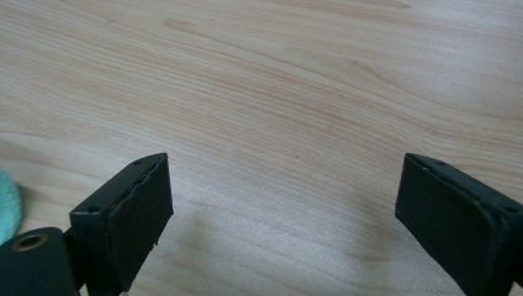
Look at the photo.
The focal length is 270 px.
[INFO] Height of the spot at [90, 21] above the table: 0.0 inches.
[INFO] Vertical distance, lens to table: 4.4 inches.
